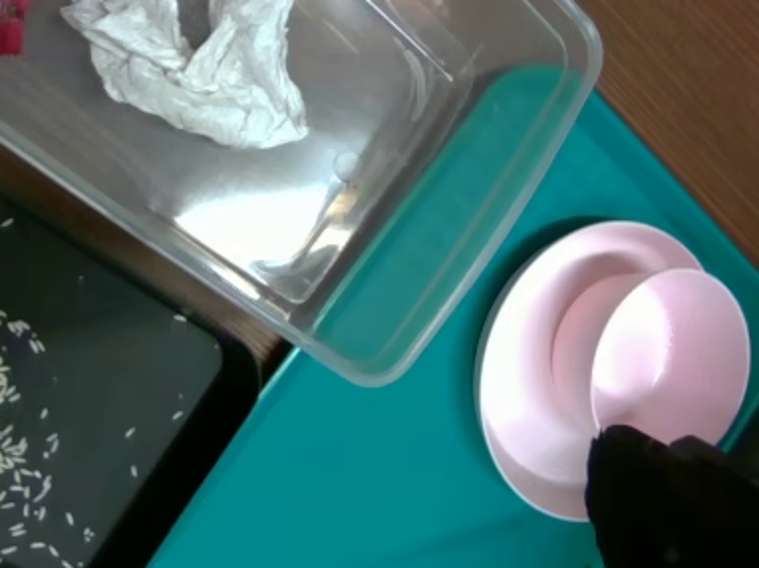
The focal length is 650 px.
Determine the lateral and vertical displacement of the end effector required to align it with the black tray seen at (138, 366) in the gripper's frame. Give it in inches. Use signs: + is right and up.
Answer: (-2.9, -5.5)
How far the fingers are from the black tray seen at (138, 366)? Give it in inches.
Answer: 9.8
